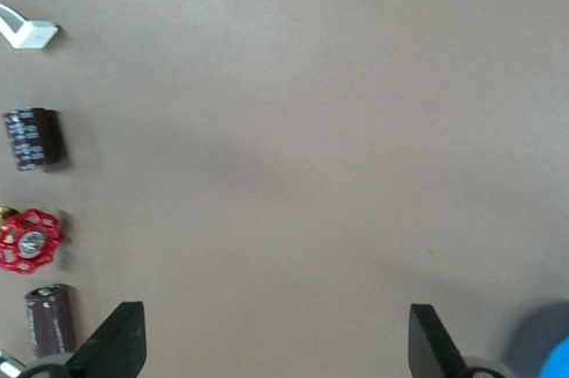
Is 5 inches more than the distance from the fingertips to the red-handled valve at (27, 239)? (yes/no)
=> No.
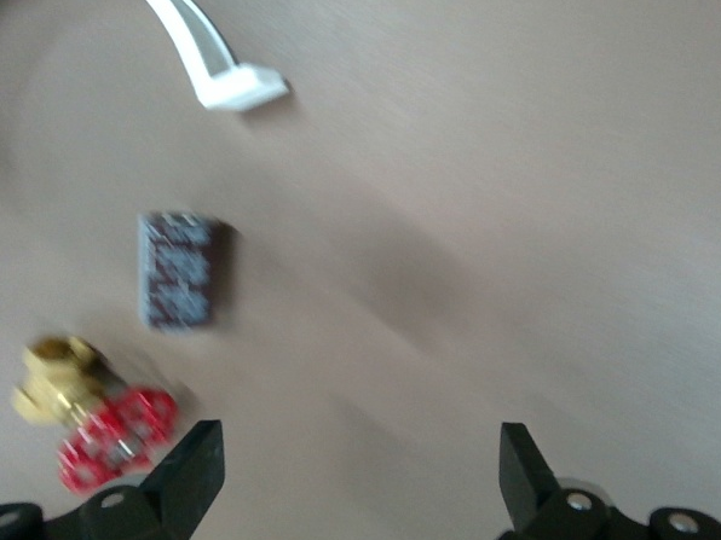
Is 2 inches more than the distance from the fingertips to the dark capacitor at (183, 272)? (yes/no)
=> No.
